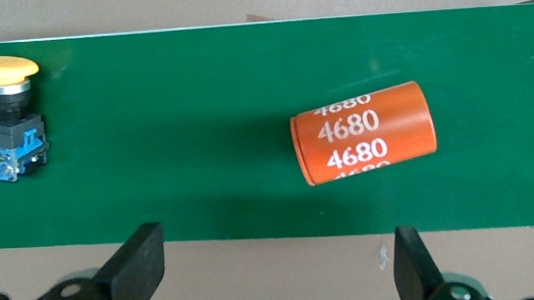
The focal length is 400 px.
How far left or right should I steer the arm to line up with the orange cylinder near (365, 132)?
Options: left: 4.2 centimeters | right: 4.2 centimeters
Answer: right: 4.2 centimeters
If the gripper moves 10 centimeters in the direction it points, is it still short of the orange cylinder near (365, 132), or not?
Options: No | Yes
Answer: No
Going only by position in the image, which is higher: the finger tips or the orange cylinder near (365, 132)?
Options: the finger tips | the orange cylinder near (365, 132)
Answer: the orange cylinder near (365, 132)
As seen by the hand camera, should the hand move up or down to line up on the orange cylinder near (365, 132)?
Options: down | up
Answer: up
